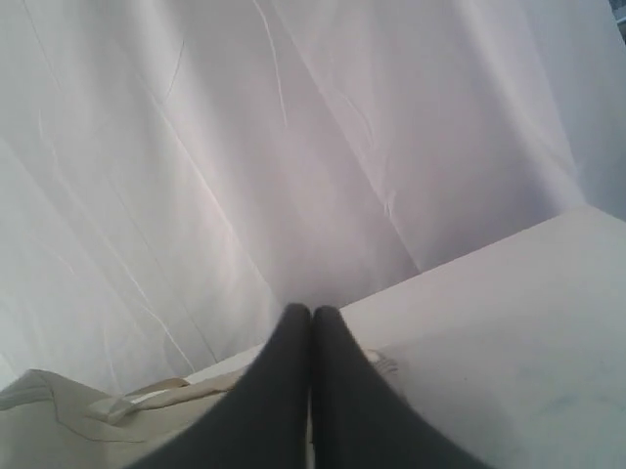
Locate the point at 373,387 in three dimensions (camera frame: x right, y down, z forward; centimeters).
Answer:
(1.0, 2.9, 8.1)

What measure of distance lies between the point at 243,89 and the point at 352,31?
193 mm

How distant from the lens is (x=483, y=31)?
28.16 inches

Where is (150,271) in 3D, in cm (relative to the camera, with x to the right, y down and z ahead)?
(-28.7, 10.2, 85.7)

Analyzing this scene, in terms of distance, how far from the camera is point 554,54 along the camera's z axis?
708 millimetres

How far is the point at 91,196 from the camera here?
83.7cm

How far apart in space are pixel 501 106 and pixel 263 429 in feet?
2.504

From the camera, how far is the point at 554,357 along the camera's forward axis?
0.450 meters

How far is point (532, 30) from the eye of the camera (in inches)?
27.66

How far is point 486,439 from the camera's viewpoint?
0.400 metres

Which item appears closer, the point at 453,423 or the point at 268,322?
the point at 453,423

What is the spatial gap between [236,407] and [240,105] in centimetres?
74.5

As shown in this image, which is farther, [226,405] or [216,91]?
[216,91]

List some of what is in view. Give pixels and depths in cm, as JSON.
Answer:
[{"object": "duffel bag", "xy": [68, 420], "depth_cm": 53.0}]

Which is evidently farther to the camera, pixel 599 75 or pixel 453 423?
pixel 599 75

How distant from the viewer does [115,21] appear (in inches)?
30.48

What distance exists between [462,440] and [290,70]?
1.864 feet

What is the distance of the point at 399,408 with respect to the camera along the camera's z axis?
75 mm
